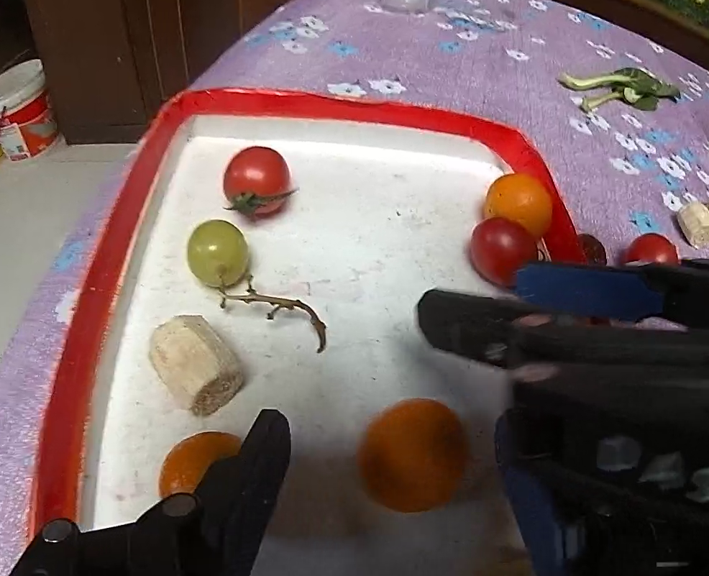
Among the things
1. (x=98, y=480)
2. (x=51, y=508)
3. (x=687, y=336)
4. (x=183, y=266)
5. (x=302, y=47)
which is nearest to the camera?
(x=687, y=336)

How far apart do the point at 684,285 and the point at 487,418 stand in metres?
0.090

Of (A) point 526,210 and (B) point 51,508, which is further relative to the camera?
(A) point 526,210

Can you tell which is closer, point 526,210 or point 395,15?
point 526,210

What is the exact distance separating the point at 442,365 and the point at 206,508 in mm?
118

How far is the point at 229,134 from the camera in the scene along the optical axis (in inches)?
9.35

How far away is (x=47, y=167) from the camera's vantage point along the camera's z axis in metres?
1.364

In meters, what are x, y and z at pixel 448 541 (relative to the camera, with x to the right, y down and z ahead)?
(0.031, 0.087, 0.132)

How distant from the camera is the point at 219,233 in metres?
0.168

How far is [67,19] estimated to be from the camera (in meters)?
1.003

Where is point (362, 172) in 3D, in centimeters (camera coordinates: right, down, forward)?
(0.4, -6.3, 23.4)

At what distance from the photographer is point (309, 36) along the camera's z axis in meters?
0.346

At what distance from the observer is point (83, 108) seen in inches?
51.48

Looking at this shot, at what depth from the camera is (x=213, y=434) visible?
0.415 ft

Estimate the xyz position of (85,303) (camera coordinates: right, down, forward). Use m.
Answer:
(-0.097, 0.005, 0.139)

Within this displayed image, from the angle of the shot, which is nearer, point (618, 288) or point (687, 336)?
point (687, 336)

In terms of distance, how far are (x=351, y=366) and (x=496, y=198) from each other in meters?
0.108

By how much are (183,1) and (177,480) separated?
1.472 m

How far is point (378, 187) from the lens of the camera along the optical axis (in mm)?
229

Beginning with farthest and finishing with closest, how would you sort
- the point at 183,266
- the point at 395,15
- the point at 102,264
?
the point at 395,15, the point at 183,266, the point at 102,264

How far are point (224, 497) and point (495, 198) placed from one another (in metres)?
0.180

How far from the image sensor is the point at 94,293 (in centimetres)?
14.5

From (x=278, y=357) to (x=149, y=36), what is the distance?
1.433 m
